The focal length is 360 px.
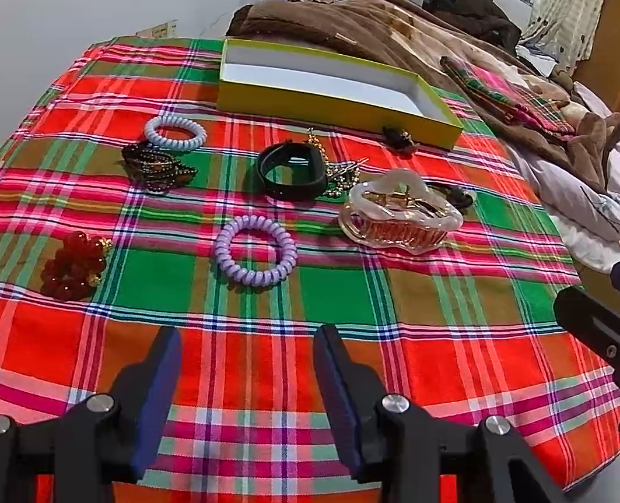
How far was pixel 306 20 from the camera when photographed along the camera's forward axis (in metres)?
0.565

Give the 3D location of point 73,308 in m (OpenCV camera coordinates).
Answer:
(-0.125, 0.032, 0.160)

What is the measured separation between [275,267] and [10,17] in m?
0.902

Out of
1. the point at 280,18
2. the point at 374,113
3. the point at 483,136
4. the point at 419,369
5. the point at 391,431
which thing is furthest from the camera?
the point at 280,18

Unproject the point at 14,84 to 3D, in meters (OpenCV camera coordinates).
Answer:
(-0.724, -0.429, 0.599)

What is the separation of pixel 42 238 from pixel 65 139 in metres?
0.114

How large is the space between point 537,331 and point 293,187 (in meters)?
0.226

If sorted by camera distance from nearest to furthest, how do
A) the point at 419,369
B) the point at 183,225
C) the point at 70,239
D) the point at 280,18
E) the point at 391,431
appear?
the point at 391,431 < the point at 70,239 < the point at 419,369 < the point at 183,225 < the point at 280,18

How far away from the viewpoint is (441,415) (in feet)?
0.588

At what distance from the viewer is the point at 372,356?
195mm

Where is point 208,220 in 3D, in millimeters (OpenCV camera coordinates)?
(-67, -21, 231)

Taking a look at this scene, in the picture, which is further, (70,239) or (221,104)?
(221,104)

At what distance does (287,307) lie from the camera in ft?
0.662

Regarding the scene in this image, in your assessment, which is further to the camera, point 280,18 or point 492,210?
point 280,18

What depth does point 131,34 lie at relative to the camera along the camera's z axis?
938mm

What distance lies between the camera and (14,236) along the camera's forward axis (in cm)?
17.4

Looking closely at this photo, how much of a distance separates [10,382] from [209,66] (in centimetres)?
40.8

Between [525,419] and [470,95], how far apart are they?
0.768m

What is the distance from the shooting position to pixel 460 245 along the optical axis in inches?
11.14

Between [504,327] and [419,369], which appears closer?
[419,369]

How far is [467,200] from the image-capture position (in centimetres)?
31.6

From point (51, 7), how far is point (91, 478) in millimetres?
1047

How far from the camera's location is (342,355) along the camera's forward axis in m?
0.102
